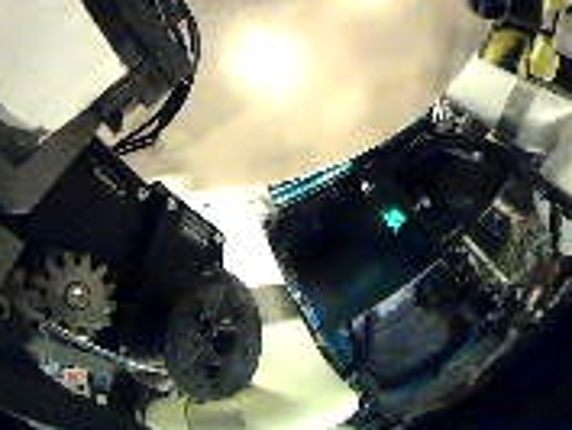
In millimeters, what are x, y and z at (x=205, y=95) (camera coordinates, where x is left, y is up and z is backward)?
(46, 64, -126)

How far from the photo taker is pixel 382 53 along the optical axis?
0.16 meters

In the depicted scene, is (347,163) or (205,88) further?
(347,163)

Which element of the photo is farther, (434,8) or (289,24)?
(434,8)

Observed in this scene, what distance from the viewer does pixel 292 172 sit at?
0.761 feet

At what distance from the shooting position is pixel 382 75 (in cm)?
18.4

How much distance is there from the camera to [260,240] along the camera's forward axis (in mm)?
320

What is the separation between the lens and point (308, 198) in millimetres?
420

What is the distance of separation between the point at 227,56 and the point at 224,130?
2.15 inches

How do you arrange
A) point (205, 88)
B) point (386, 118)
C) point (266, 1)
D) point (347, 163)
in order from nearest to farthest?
1. point (266, 1)
2. point (205, 88)
3. point (386, 118)
4. point (347, 163)

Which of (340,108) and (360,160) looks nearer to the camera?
(340,108)

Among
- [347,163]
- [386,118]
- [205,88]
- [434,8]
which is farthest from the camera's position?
[347,163]

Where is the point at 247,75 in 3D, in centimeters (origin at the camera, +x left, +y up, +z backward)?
(2.1, 7.6, -12.7)

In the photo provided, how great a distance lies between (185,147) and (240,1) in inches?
4.02

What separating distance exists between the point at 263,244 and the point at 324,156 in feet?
0.46

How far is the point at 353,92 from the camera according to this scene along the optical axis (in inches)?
7.13

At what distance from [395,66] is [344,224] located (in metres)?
0.31

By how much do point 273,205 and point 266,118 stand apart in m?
0.23

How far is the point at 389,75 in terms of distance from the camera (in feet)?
0.62

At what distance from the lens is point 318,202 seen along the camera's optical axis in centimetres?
43.8

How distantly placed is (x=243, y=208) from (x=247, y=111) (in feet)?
0.58

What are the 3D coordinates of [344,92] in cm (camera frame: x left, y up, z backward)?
(-4.7, 8.5, -17.5)

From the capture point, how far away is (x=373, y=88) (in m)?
0.19
